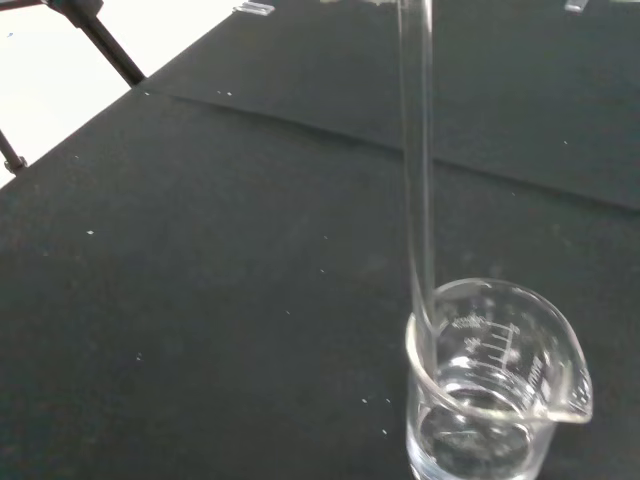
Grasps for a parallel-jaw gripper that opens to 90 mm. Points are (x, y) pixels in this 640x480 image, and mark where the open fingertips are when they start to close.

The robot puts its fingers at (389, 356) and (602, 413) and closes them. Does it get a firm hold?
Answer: Yes

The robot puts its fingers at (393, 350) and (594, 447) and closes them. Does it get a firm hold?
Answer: Yes

